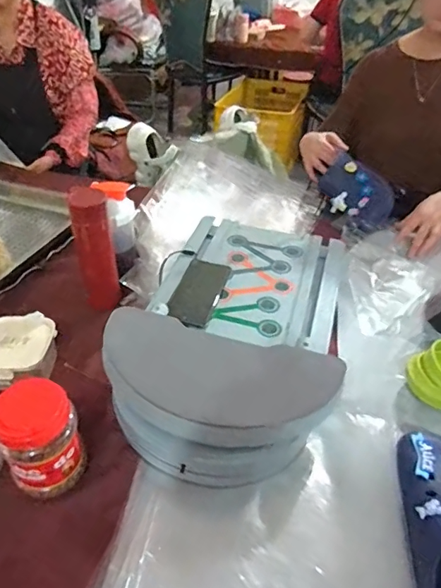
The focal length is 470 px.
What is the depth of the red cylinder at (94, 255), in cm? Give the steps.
Edges: (84, 186), (105, 310)
Physical size ~ 22.5 cm
Size in the image = sqrt((105 - 84)**2 + (310 - 186)**2) = 126 px
Distance from the camera = focal length * physical size / size in the image = 470 * 22.5 / 126 = 83.9 cm
